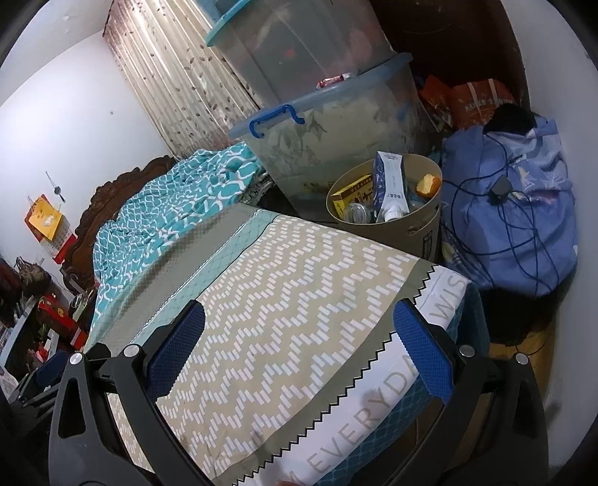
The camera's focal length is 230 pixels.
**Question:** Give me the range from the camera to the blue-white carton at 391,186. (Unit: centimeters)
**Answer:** 32.1 centimeters

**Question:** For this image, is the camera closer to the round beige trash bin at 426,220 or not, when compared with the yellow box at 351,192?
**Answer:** yes

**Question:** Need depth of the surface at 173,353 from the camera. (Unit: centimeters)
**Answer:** 7.4 centimeters

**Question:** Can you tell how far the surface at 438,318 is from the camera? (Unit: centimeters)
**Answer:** 16.3 centimeters

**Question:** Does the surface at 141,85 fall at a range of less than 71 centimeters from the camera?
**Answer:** no

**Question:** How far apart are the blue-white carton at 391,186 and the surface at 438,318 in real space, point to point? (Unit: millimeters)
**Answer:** 217 millimeters

